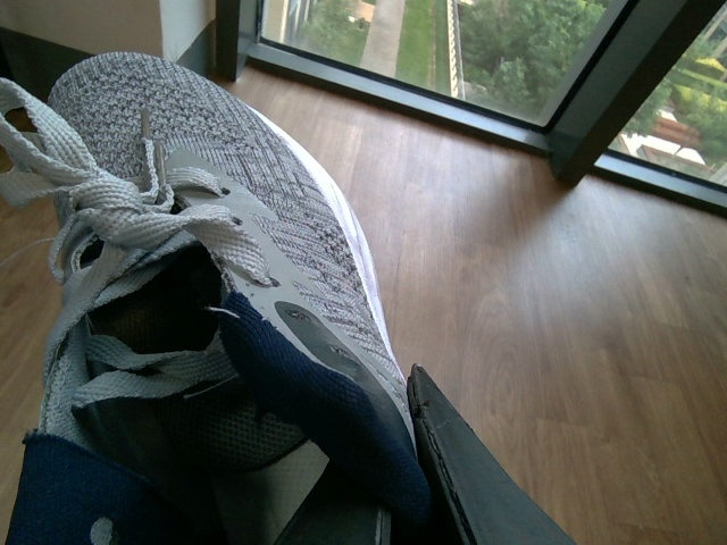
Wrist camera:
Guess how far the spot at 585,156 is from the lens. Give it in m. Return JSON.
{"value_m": 1.090}
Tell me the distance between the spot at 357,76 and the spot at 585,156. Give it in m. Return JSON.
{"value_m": 0.604}
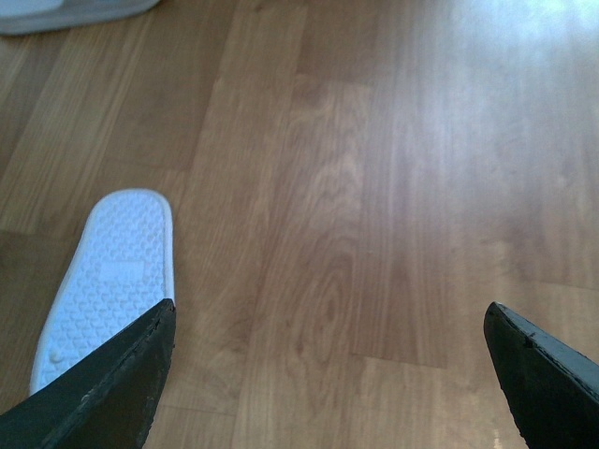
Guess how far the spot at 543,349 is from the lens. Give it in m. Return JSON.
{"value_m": 0.078}
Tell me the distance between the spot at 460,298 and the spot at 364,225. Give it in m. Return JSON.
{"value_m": 0.137}
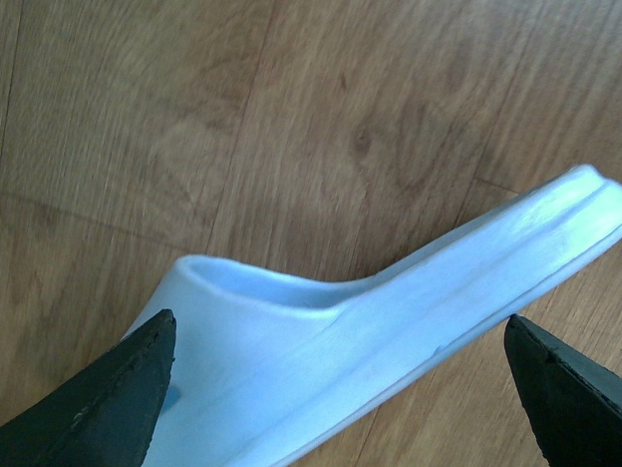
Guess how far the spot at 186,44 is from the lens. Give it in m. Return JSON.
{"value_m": 0.168}
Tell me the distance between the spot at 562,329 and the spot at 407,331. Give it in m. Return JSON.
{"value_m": 0.089}
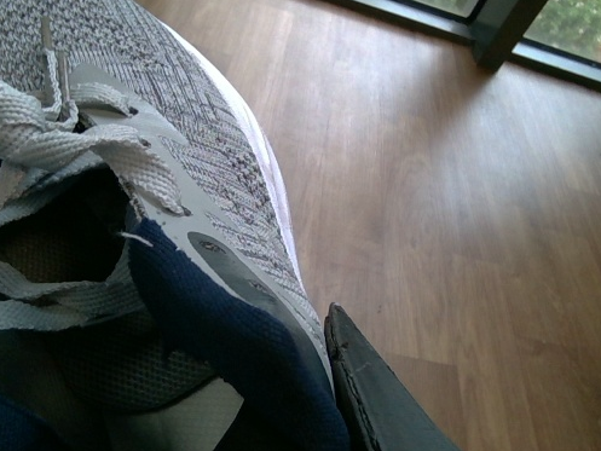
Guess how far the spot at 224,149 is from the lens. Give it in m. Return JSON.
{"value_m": 0.139}
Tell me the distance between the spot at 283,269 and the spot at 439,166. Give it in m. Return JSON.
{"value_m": 0.904}
